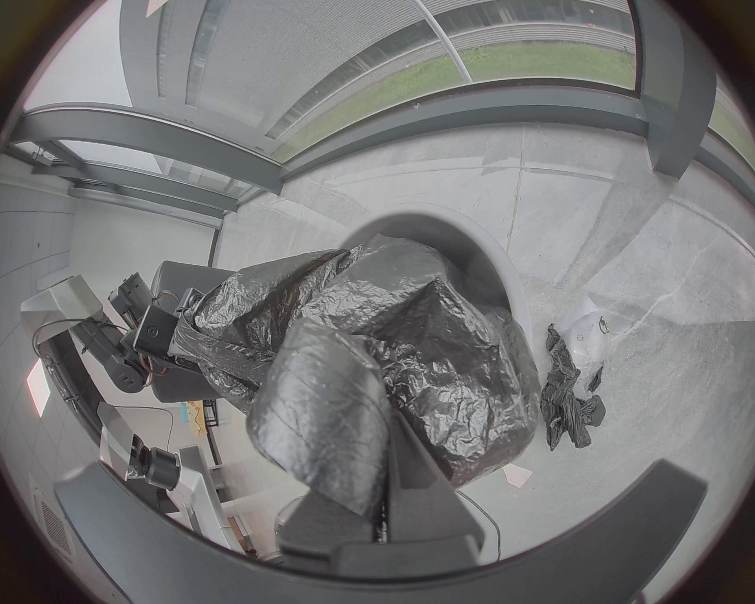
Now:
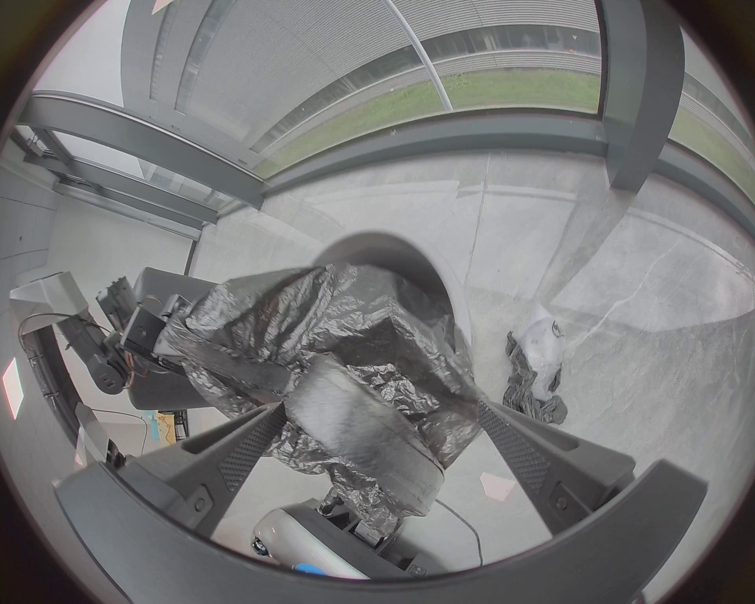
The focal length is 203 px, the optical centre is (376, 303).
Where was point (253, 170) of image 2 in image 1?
[271, 155]
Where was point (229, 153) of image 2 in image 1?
[244, 140]
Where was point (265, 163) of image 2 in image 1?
[282, 148]
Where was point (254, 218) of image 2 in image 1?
[274, 203]
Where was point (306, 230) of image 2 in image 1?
[328, 213]
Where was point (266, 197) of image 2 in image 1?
[285, 182]
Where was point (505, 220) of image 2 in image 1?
[546, 200]
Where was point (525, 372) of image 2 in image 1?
[568, 370]
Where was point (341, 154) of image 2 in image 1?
[361, 132]
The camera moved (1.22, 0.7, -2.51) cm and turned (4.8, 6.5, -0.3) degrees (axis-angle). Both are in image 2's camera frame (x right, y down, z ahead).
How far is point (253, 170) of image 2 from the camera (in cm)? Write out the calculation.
In image 1: (271, 155)
Lens distortion: too large to triangulate
Estimated depth ≈ 85.0 cm
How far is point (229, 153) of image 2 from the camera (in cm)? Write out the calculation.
In image 1: (244, 140)
Lens distortion: too large to triangulate
Estimated depth ≈ 70.9 cm
